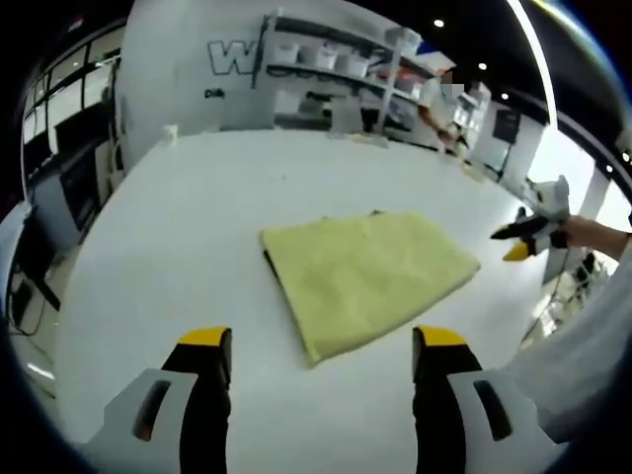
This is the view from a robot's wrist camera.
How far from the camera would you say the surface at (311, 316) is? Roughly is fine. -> The range from the camera to the surface at (311, 316) is 23 cm.
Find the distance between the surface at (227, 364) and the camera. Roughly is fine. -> Along the camera's viewing axis, the surface at (227, 364) is 8 cm out.
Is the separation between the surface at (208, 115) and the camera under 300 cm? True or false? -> True
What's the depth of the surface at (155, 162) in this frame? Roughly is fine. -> The surface at (155, 162) appears at a camera distance of 51 cm.
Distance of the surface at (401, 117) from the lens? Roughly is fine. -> The surface at (401, 117) sits 289 cm from the camera.
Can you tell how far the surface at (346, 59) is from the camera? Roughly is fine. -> In this image, the depth of the surface at (346, 59) is roughly 171 cm.
